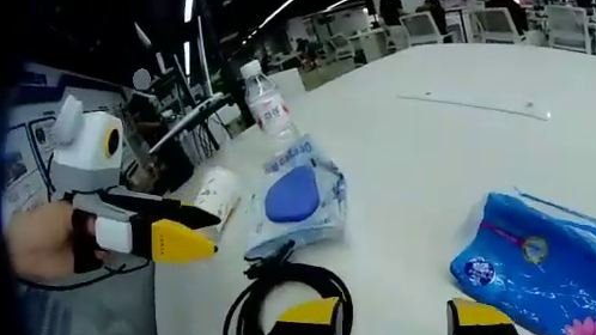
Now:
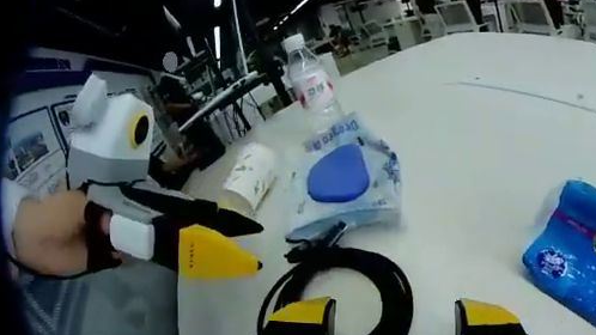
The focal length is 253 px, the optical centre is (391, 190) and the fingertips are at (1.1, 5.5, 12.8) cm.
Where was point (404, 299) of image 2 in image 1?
[348, 308]
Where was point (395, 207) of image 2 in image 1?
[338, 225]
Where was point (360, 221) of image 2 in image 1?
[308, 239]
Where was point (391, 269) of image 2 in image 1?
[335, 282]
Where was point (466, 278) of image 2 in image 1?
[402, 287]
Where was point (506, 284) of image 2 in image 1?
[437, 292]
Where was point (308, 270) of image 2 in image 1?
[265, 286]
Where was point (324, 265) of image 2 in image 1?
[279, 279]
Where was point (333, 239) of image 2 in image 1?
[284, 256]
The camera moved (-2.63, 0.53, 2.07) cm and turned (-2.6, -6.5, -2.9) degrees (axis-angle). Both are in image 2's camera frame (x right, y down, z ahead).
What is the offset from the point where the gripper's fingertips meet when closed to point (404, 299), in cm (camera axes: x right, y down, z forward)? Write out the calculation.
Same point in image 1: (348, 308)
Lens distortion: too large to triangulate
Depth by eye ~ 15.3 cm
Right of the camera ~ 0.8 cm
Down from the camera ~ 7.1 cm
From the fingertips = (right, down, depth) - fingertips = (0.8, 7.1, 15.3) - (1.1, 5.5, 12.8) = (-0.3, 1.6, 2.5) cm
Between the fingers? no
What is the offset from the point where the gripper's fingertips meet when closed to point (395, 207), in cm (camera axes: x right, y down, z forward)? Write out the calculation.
Same point in image 1: (338, 225)
Lens distortion: small
Without the rotation = (338, 225) rotated by (2.6, 6.5, 2.9) degrees = (366, 211)
Disparity in x = 366 - 395 = -29 px
Pixels from centre = 366 - 391 = -25 px
Depth = (focal length * move right - pixels from centre * move ahead) / disparity = (253 * (-2.63) - (-25) * 2.07) / (-29) = (-665.39 - (-51.75)) / (-29) = -613.64 / (-29) = 21.2 cm
Right of the camera = (x - centre x) * depth / focal length = (395 - 391) * 21.2 / 253 = 0.3 cm
Down from the camera = (y - centre y) * depth / focal length = (207 - 190) * 21.2 / 253 = 1.4 cm
From the fingertips = (right, down, depth) - fingertips = (0.3, 1.4, 21.2) - (1.1, 5.5, 12.8) = (-0.8, -4.1, 8.4) cm
Between the fingers? no
